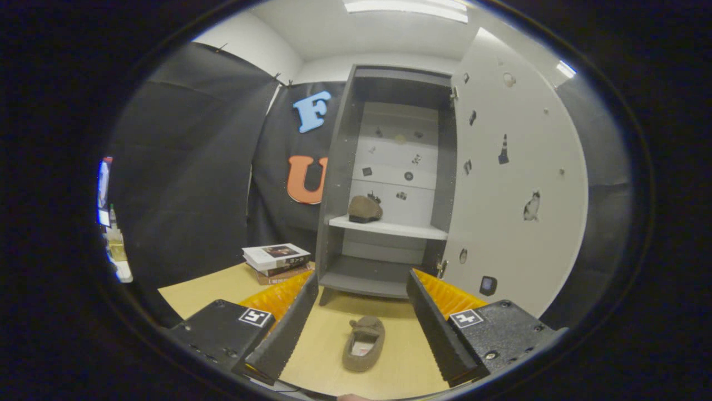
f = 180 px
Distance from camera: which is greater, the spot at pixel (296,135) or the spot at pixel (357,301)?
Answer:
the spot at pixel (296,135)
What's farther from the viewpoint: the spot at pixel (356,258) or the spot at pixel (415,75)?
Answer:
the spot at pixel (356,258)
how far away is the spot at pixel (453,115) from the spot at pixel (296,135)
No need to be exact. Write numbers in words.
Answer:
thirty-six inches
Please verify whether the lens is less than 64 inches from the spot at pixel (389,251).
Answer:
yes
